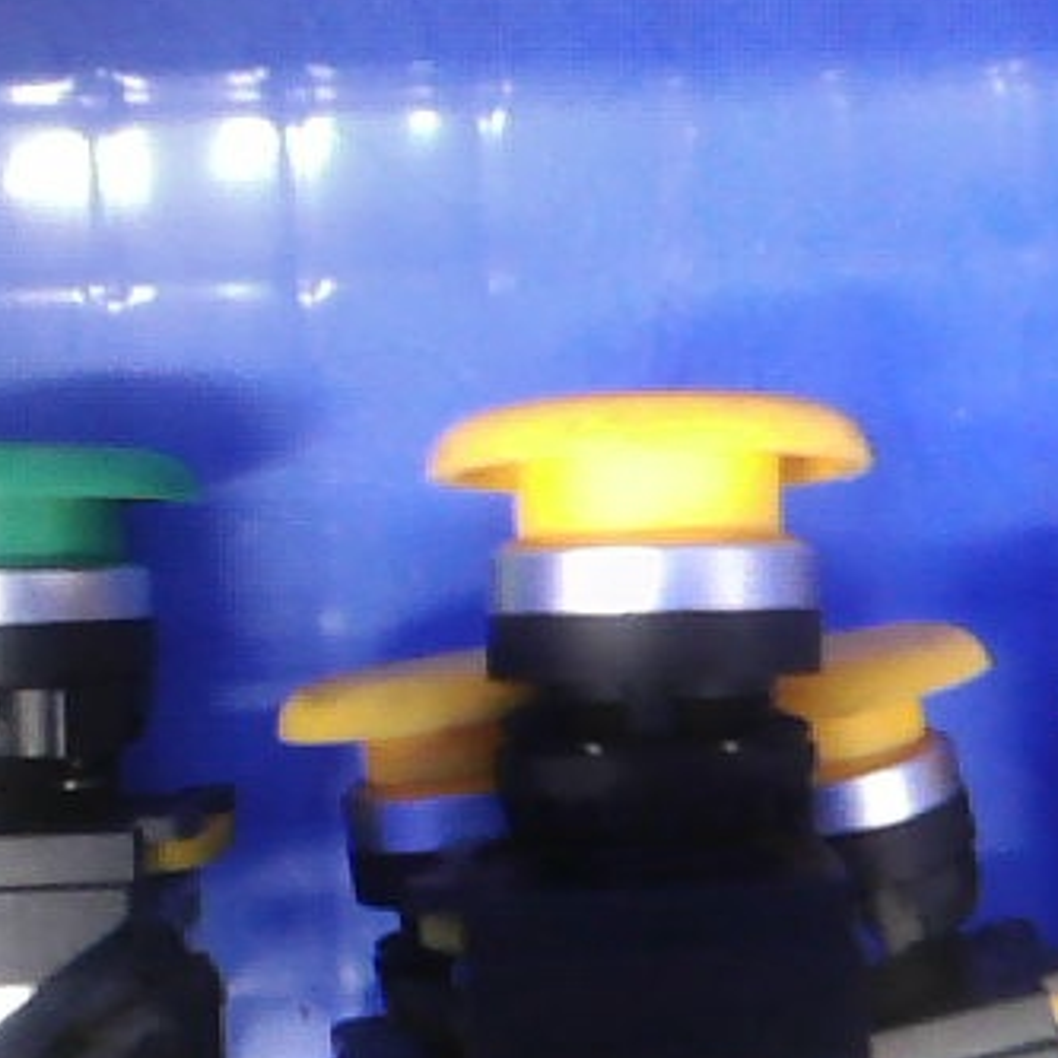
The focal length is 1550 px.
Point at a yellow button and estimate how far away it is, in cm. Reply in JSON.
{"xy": [665, 468], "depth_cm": 12.9}
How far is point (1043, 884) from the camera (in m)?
0.185
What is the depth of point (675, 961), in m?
0.128
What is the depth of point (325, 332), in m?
0.184
